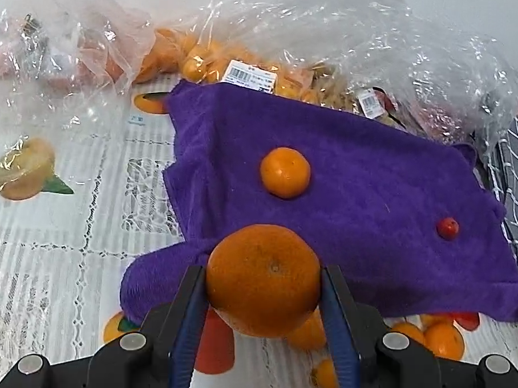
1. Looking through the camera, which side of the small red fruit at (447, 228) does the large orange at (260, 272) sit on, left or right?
left
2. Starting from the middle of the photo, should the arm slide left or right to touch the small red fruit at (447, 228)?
right
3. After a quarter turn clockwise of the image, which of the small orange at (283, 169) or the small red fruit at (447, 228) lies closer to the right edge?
the small orange
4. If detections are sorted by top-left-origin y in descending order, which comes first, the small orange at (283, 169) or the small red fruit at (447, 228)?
the small red fruit
